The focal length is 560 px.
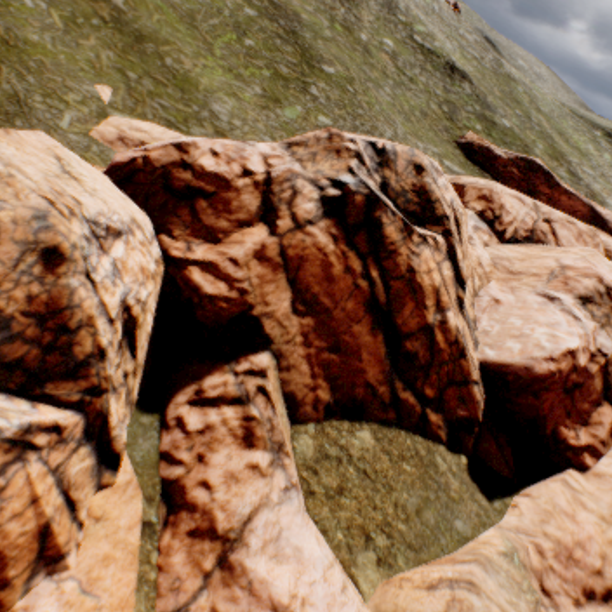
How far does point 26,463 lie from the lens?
42.9ft

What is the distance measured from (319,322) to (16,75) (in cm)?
1584

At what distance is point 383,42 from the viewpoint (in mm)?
49122

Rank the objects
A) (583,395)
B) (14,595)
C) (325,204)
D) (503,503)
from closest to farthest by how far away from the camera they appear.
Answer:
(14,595), (325,204), (503,503), (583,395)

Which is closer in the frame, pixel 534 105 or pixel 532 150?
pixel 532 150

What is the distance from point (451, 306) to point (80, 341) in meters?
14.4

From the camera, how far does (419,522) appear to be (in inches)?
782

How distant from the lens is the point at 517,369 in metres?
23.7

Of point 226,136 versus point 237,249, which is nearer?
point 237,249

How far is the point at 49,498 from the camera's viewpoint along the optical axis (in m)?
13.8

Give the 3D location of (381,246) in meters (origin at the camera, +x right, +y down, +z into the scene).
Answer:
(3.03, -2.43, 21.45)

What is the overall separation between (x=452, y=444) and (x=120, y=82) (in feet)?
72.8

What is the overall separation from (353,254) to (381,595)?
1079 cm

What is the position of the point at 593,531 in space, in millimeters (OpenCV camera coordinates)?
(11149, 8492, 21652)

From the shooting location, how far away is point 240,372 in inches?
739

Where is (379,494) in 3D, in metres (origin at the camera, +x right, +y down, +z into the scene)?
(2.66, 6.16, 19.90)

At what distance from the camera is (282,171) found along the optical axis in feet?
68.4

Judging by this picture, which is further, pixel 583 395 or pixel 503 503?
pixel 583 395

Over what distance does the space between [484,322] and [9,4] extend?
86.6ft

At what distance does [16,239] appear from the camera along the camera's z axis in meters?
13.0

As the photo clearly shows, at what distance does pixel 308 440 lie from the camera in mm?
20072

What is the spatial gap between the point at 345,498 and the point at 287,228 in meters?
9.15

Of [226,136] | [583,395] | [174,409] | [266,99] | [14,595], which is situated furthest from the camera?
[266,99]
